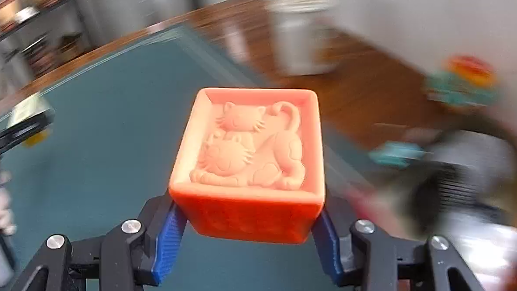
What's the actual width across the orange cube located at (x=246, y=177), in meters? Somewhere near 0.051 meters.
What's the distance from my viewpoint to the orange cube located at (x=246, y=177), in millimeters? Roughly 85 millimeters.
